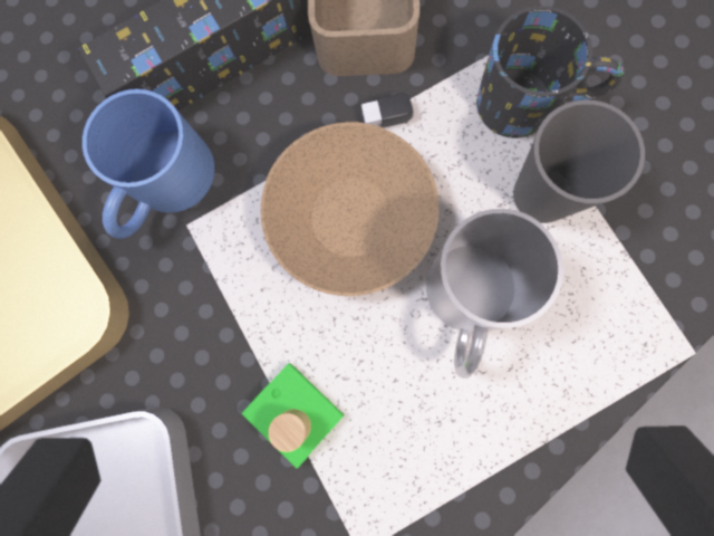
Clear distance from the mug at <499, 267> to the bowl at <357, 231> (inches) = 0.3
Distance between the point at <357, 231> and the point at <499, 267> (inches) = 4.9
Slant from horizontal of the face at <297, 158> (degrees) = 46
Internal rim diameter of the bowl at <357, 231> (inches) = 5.5
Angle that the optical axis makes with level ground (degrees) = 81
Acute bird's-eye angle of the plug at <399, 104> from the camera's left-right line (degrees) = 12
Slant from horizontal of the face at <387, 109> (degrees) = 1
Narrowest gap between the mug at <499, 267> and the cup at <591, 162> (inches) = 1.1
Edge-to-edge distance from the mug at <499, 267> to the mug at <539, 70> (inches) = 3.9
